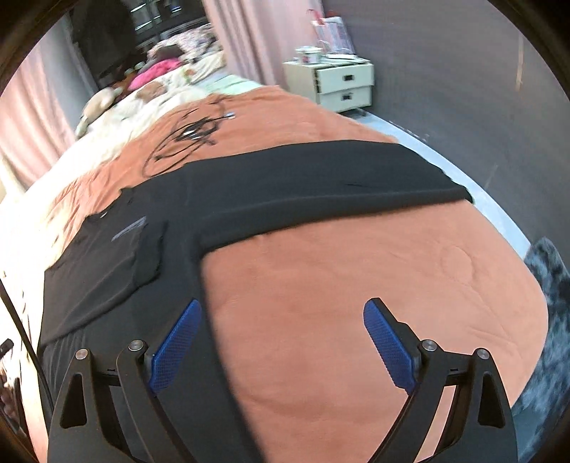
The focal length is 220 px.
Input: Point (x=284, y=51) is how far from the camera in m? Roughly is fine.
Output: approximately 1.14 metres
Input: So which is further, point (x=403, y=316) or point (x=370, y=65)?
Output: point (x=370, y=65)
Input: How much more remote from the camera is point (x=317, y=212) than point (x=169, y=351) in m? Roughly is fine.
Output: approximately 0.22 metres
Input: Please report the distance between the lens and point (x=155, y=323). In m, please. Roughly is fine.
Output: approximately 0.24 metres
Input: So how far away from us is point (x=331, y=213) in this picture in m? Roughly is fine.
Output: approximately 0.29 metres
